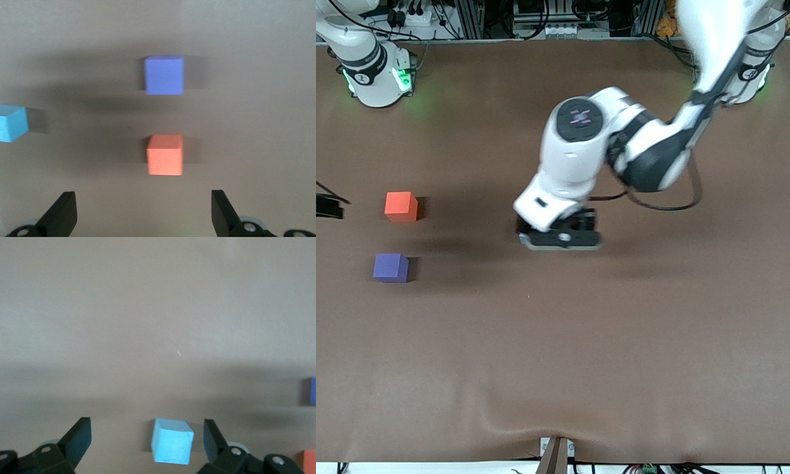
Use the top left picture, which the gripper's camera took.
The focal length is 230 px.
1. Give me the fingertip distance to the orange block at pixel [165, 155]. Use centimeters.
27.7 centimeters
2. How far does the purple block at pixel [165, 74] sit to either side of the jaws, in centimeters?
right 2.3 centimeters
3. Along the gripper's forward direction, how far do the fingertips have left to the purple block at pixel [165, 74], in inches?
9.1 inches
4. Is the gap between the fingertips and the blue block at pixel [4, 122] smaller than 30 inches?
yes
